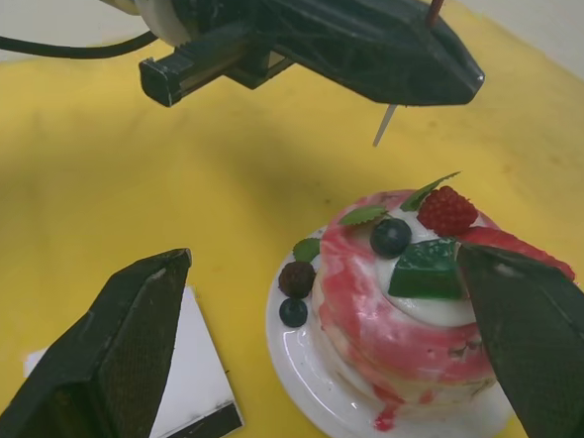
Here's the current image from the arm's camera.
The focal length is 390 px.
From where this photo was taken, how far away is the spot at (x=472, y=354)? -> Approx. 128 millimeters
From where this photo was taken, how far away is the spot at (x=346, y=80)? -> Approx. 134 millimeters
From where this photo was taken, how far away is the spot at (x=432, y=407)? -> Approx. 152 millimeters
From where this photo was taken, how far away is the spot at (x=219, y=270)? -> Approx. 221 millimeters
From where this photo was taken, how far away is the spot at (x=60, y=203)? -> Approx. 252 millimeters
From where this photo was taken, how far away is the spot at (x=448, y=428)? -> Approx. 163 millimeters
